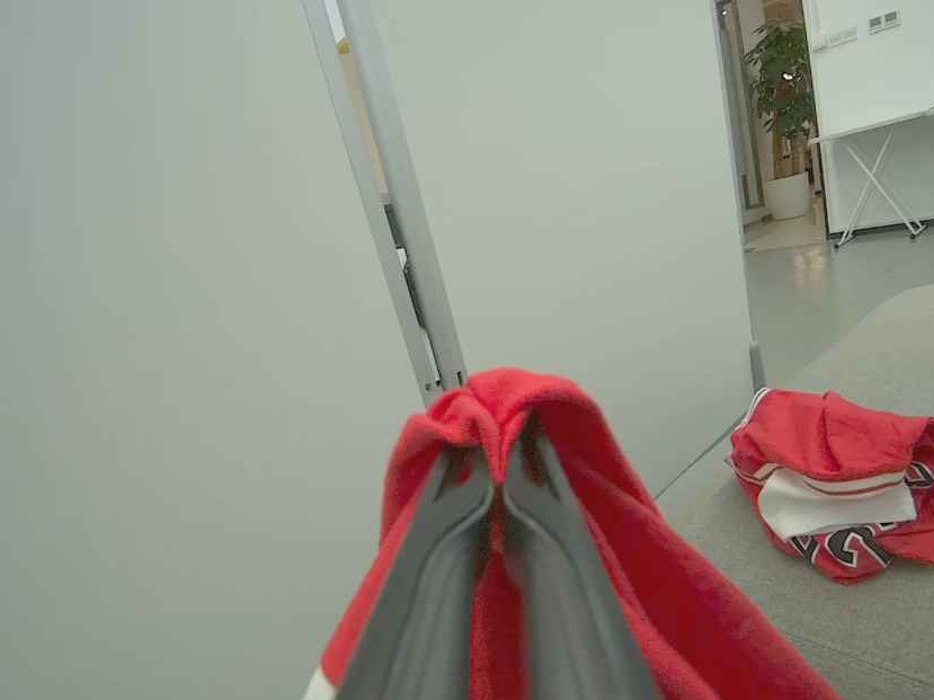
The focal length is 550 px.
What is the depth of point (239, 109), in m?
0.567
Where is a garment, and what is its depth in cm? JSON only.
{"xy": [852, 471], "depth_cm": 39.3}
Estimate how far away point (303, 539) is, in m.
0.637
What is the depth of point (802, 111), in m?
4.329
